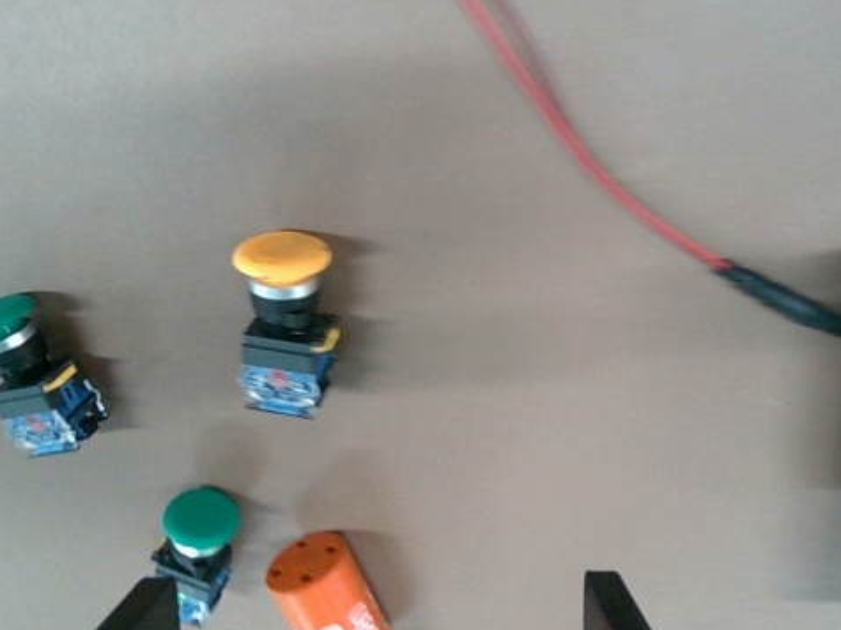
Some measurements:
Per the end effector's camera, does it need to go up or down to point at the yellow button?
Up
What is the forward (approach-axis) distance from the jaw tips to the yellow button in cm?
Approx. 13.3 centimetres
If the hand keeps moving straight where it points, how far until the fingertips are level with the orange cylinder in cm?
Approx. 18.1 centimetres
Tell me the sideways offset of the yellow button relative to the end effector. [cm]
Left by 5.0 centimetres
